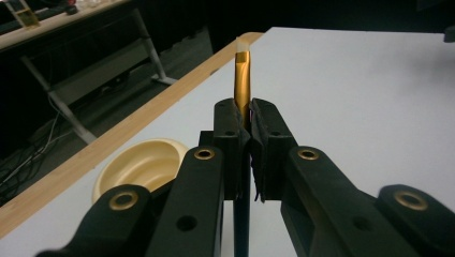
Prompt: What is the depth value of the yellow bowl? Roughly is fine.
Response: 0.27 metres

